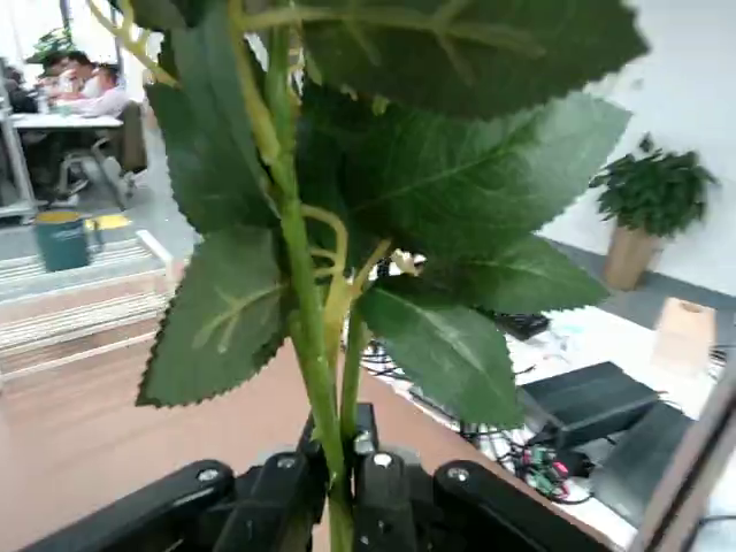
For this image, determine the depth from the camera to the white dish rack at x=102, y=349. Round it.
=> 86 centimetres, roughly.
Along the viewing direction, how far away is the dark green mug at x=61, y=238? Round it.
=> Estimated at 78 centimetres.
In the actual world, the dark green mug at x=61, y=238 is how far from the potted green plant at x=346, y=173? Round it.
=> It's about 88 centimetres.
